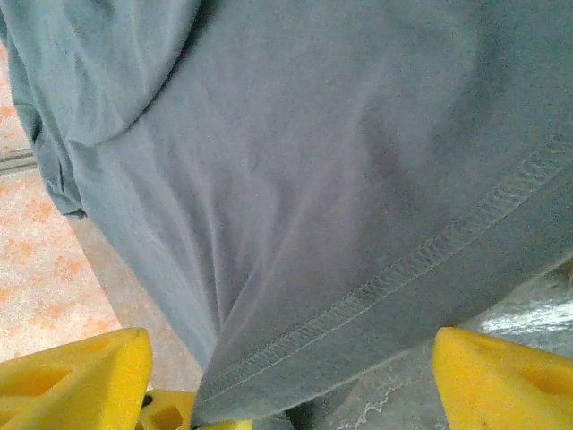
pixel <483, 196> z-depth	9.8 centimeters
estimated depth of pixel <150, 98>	23.5 centimeters
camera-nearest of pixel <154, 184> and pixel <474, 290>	pixel <474, 290>
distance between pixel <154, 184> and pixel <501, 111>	25.4 centimeters
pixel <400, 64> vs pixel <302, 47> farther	pixel <302, 47>
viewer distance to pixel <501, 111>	9.1 centimeters
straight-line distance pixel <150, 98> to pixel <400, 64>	18.4 centimeters
